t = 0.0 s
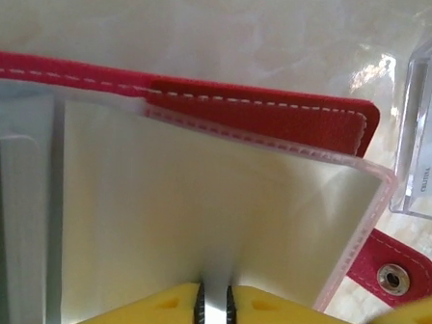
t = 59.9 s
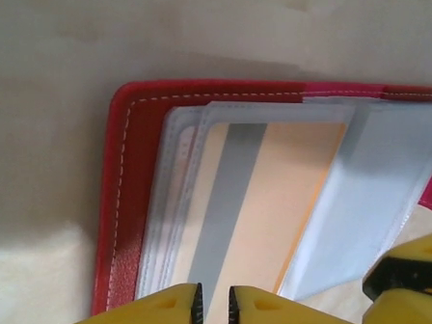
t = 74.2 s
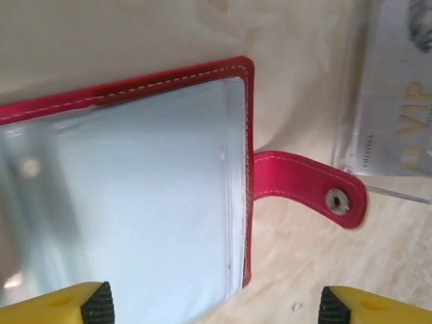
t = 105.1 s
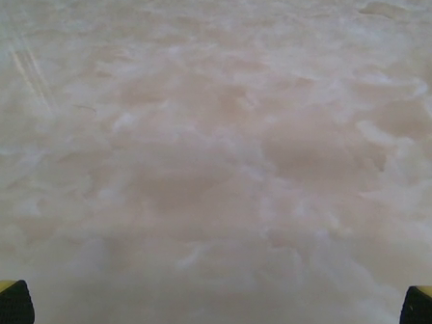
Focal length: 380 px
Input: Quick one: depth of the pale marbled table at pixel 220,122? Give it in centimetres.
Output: 24cm
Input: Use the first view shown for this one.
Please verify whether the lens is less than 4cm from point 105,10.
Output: no
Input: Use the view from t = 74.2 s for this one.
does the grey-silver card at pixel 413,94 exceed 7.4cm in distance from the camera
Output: yes
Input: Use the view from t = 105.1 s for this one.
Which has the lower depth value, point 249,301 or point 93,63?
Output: point 249,301
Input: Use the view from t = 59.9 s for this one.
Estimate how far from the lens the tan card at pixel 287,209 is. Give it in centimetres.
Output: 13cm
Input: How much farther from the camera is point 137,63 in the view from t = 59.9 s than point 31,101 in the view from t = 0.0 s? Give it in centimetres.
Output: 2cm
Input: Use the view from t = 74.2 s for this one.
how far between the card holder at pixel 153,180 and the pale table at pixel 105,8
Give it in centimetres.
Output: 5cm
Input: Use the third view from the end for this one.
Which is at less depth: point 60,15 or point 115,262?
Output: point 60,15
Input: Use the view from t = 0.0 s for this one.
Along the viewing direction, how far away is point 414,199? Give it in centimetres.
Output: 22cm
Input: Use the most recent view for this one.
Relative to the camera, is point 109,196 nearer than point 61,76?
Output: yes
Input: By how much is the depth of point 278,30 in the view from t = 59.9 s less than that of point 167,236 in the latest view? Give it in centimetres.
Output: 9cm
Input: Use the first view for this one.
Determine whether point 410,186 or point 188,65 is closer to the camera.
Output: point 188,65
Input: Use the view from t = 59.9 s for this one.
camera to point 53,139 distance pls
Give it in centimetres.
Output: 8cm
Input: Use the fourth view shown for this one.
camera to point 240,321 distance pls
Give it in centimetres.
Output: 16cm
